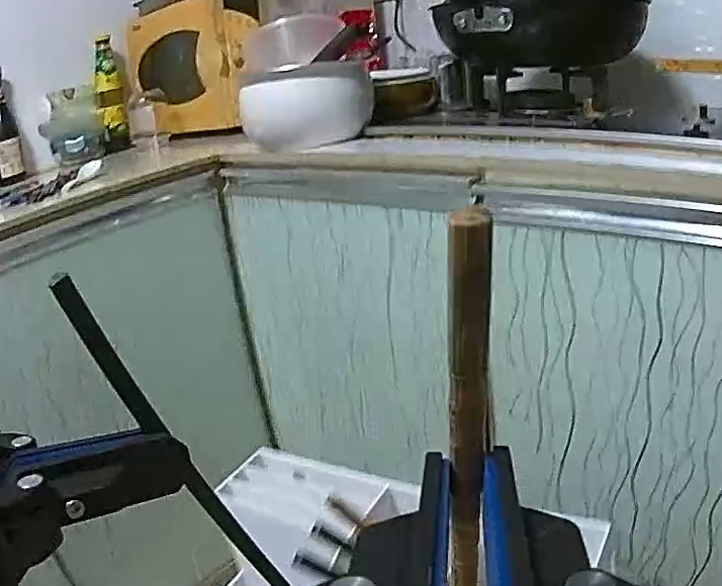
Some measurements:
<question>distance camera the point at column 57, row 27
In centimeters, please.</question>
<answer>approx. 117.0 cm</answer>
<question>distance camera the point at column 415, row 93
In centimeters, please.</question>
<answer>approx. 93.9 cm</answer>
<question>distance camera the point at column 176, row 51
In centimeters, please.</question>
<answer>approx. 117.0 cm</answer>
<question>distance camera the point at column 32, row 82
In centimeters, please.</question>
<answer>approx. 115.9 cm</answer>
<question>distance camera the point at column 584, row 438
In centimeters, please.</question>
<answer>approx. 63.1 cm</answer>
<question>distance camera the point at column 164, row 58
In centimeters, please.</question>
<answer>approx. 120.5 cm</answer>
